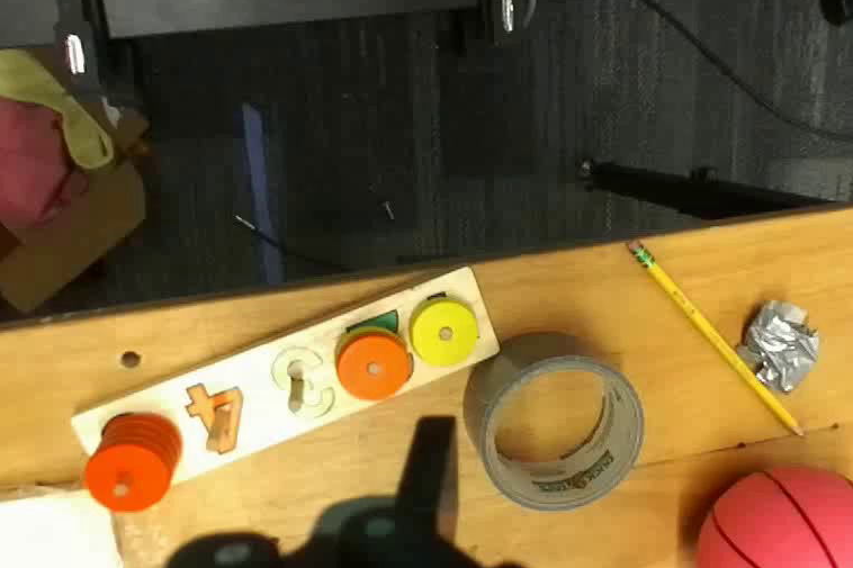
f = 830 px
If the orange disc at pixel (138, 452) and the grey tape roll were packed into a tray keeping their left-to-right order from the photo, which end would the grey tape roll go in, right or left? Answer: right
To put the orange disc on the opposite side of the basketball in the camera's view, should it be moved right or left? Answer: right
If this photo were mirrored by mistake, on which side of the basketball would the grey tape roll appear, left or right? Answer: right
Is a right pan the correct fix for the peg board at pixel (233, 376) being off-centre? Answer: no
